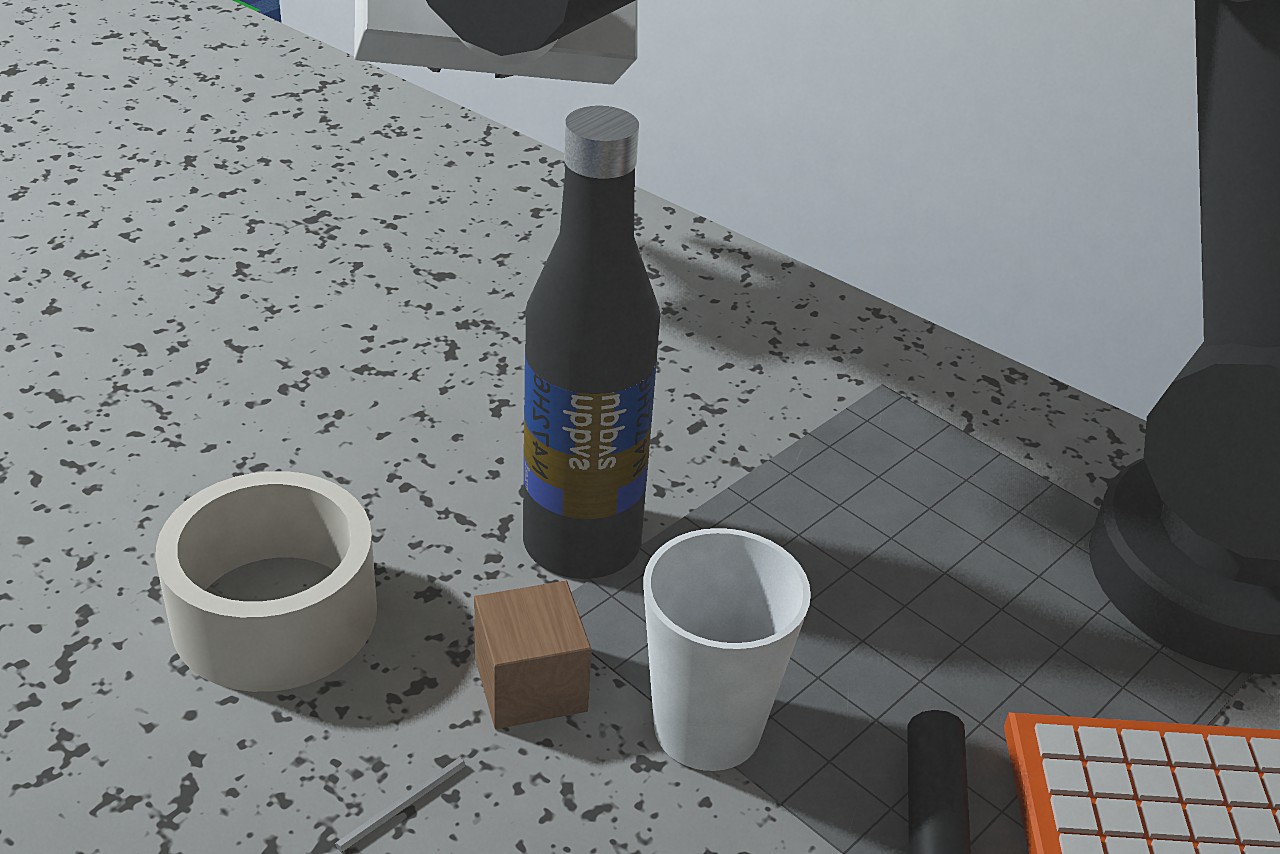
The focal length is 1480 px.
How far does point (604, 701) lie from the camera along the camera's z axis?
26.20 inches

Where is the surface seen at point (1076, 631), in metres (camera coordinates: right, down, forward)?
(0.211, 0.099, 0.715)

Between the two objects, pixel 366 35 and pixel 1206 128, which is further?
pixel 366 35

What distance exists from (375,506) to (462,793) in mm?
185

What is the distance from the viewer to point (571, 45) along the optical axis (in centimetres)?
79.3

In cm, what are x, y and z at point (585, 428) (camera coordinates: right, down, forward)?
(-2.4, 0.1, 66.2)

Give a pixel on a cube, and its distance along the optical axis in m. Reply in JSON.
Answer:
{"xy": [532, 654], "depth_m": 0.628}

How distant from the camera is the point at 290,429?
798 mm

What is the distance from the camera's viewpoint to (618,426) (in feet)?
2.183

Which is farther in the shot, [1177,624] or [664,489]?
[664,489]

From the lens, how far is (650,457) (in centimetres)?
79.8

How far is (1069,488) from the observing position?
799mm

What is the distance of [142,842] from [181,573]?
0.377ft

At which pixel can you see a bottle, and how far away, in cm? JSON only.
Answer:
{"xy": [590, 363], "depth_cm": 63.9}

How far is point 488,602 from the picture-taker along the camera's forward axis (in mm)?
650

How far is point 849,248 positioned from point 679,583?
0.652m

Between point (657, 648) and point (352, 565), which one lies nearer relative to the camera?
point (657, 648)

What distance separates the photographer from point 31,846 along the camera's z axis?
59.1 centimetres

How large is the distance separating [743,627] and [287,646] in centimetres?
19.9
